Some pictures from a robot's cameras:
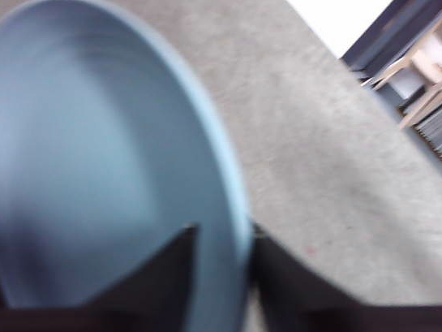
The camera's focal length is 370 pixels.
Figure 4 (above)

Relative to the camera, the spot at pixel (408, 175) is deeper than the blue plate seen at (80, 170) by 47cm.
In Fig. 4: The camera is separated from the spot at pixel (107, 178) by 18cm.
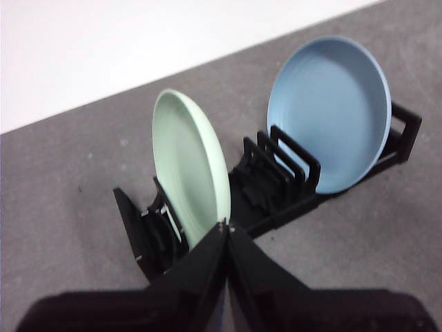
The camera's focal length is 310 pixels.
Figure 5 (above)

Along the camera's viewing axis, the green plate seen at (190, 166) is 40cm out.
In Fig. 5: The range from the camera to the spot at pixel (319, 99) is 44cm.
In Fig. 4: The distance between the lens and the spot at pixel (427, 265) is 51cm.
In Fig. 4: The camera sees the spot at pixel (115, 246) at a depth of 18cm.
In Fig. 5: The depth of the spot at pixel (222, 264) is 11cm.
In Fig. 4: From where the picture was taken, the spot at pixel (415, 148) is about 75cm away.
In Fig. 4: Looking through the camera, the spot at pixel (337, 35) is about 132cm away.
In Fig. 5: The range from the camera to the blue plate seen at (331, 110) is 42cm.
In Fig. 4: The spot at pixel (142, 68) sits 17cm from the camera.
